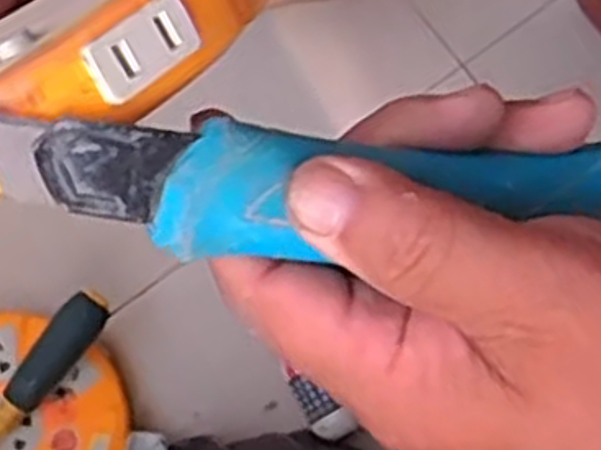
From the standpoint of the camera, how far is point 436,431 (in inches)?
9.58

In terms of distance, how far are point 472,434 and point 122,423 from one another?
1.765 ft

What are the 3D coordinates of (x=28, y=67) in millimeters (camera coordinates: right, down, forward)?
(-58, -34, 232)

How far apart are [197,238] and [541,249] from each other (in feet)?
0.240

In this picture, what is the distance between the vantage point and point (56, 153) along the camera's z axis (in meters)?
0.232

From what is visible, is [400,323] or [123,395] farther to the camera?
[123,395]

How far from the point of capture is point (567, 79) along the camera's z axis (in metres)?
0.852

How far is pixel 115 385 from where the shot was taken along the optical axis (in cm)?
75.2

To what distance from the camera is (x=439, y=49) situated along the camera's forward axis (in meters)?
0.859

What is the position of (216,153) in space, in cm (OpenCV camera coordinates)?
(-1.8, -1.6, 24.0)

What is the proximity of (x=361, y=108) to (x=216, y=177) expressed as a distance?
2.042ft

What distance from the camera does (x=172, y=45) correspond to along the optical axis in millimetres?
247

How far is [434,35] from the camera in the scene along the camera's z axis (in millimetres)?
860

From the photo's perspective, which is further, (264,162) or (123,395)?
(123,395)

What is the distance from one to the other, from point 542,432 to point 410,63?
2.113 ft

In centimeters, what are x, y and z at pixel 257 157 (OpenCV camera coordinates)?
(-0.9, -1.5, 24.2)

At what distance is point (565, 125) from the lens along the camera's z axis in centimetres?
26.9

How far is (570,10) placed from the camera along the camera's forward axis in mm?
857

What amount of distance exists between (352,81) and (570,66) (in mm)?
167

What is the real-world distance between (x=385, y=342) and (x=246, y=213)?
0.139 ft
